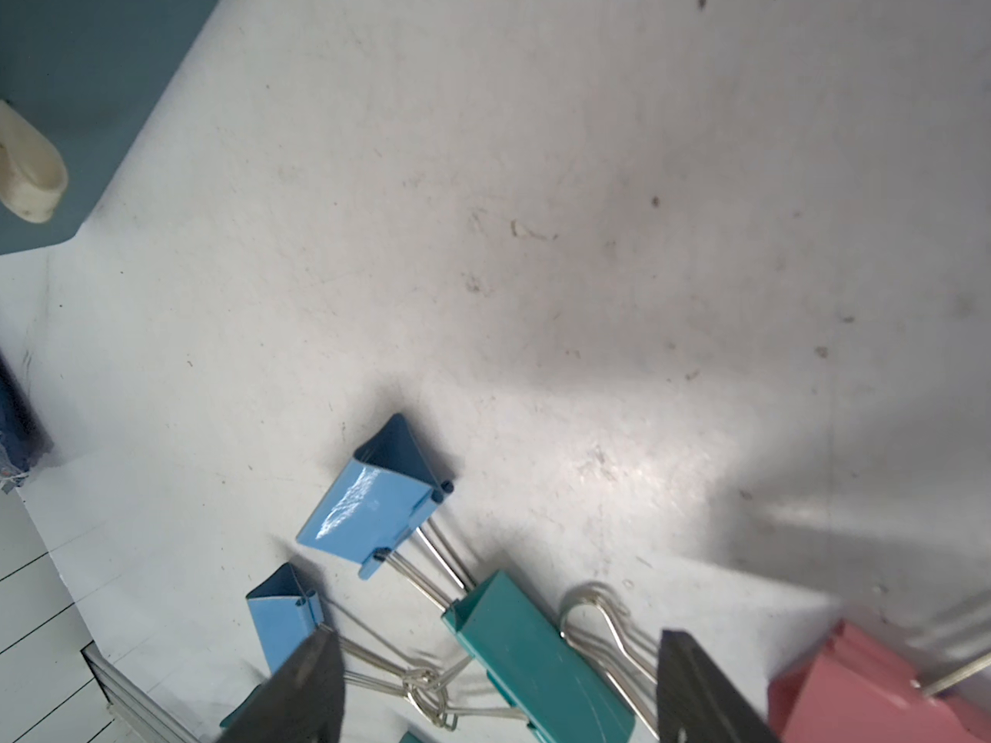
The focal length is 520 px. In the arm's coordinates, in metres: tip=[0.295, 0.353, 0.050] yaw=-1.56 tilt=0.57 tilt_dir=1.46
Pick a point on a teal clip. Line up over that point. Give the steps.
Teal clip: pixel (540, 670)
Spot straight below the gripper: (579, 546)
Gap right in the picture ~ -0.003 m
Gap up in the picture ~ -0.029 m
Picture right, in the arm's axes = (cos(yaw), sin(yaw)) = (cos(-1.56), sin(-1.56)) = (0.011, -1.000)
Picture up, in the arm's axes = (-sin(yaw), cos(yaw)) = (1.000, 0.011)
Move = gap right * picture right + gap up * picture up = -0.003 * (0.011, -1.000) + (-0.029) * (1.000, 0.011) = (-0.029, 0.003) m
Target = tip + move = (0.295, 0.353) + (-0.029, 0.003) = (0.266, 0.356) m
Distance to move = sqrt((-0.029)**2 + 0.003**2) = 0.029 m
Lined up already (within 0.02 m)? 0.029 >= 0.02, so no
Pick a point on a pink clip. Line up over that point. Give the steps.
Pink clip: pixel (897, 721)
Spot straight below the gripper: (579, 546)
Gap right in the picture ~ 0.061 m
Gap up in the picture ~ 0.000 m
Picture right, in the arm's axes = (cos(yaw), sin(yaw)) = (cos(-1.56), sin(-1.56)) = (0.011, -1.000)
Picture up, in the arm's axes = (-sin(yaw), cos(yaw)) = (1.000, 0.011)
Move = gap right * picture right + gap up * picture up = 0.061 * (0.011, -1.000) + 0.000 * (1.000, 0.011) = (0.001, -0.061) m
Target = tip + move = (0.295, 0.353) + (0.001, -0.061) = (0.296, 0.292) m
Distance to move = sqrt(0.001**2 + (-0.061)**2) = 0.061 m
Lined up already (within 0.02 m)? 0.061 >= 0.02, so no
